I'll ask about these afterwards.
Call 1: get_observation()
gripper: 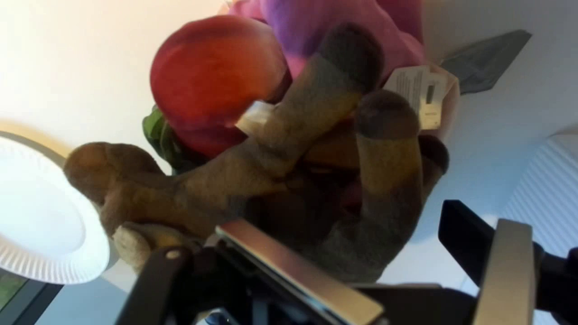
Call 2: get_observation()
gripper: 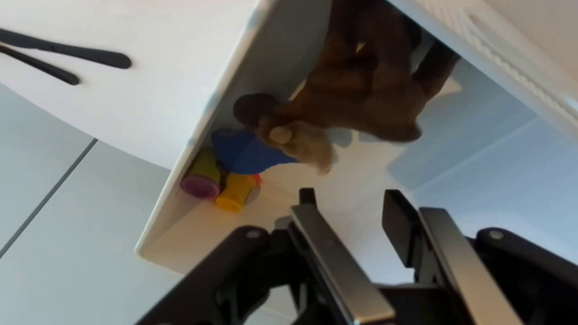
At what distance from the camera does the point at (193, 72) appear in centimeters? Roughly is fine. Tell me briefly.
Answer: Approximately 38 cm.
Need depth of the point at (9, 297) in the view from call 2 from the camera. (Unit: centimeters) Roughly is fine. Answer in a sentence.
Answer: I'd say 59 cm.
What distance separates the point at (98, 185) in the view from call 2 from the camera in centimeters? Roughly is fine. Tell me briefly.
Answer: Approximately 75 cm.
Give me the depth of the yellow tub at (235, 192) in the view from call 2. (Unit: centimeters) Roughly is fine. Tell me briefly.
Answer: 46 cm or so.
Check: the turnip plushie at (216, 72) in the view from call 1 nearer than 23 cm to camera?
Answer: Yes.
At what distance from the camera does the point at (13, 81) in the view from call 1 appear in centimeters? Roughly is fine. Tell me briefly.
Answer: 31 cm.
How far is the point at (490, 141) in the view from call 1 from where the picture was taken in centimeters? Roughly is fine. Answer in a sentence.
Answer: Its depth is about 29 cm.
